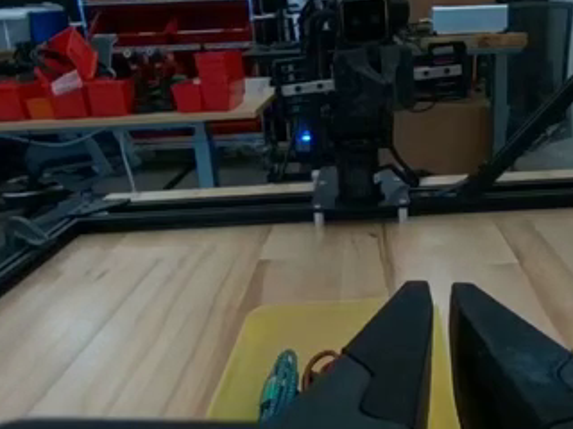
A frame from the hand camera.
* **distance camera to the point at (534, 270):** 0.547 m.
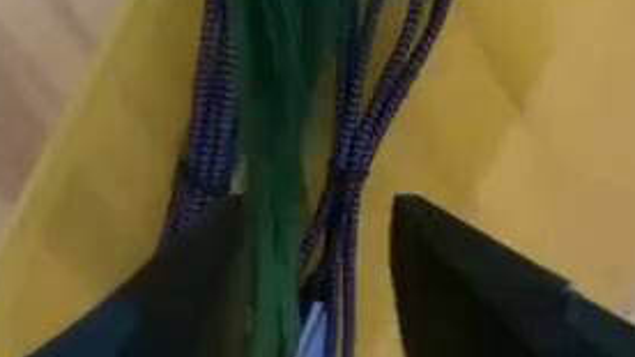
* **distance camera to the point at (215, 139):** 0.200 m.
